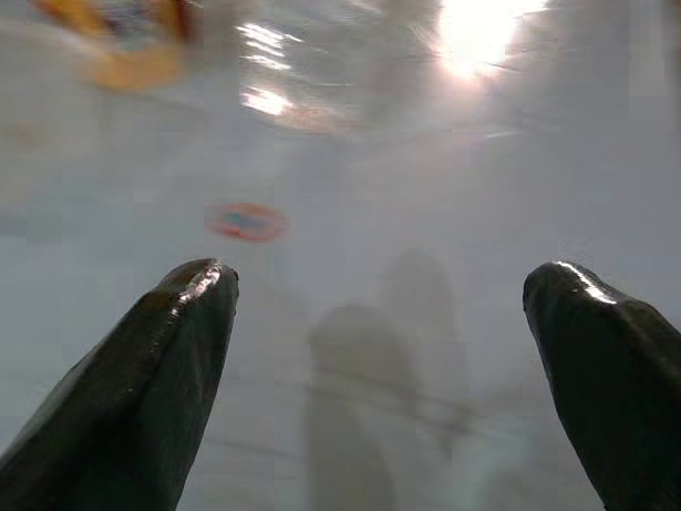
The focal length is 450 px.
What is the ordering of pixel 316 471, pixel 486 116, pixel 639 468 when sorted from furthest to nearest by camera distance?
pixel 486 116 > pixel 316 471 > pixel 639 468

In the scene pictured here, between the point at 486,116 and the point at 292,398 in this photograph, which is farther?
the point at 486,116

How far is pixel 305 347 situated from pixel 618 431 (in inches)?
3.49

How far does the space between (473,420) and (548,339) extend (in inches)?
1.92

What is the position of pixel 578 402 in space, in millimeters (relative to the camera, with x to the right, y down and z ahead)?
(44, 27, 83)

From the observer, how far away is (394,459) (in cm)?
12.5

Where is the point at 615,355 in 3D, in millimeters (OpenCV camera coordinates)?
(44, 16, 71)

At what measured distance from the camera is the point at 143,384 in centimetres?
6.1

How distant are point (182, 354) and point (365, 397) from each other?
2.99 inches

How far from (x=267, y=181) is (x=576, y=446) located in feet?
0.510

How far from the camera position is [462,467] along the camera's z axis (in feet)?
0.403

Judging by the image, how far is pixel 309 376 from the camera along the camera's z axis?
0.444 feet

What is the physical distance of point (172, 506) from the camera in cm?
7.5

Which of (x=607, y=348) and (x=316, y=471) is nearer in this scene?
(x=607, y=348)

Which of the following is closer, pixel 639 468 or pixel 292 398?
pixel 639 468

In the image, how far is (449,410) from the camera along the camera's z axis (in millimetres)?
132

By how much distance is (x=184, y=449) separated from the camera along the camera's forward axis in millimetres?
76

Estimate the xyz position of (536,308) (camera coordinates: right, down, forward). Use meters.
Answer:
(0.043, 0.012, 0.097)

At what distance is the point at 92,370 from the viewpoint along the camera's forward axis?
2.46 inches

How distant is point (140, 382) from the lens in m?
0.061

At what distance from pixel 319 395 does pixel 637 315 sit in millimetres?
88

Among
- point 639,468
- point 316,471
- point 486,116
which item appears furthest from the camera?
point 486,116
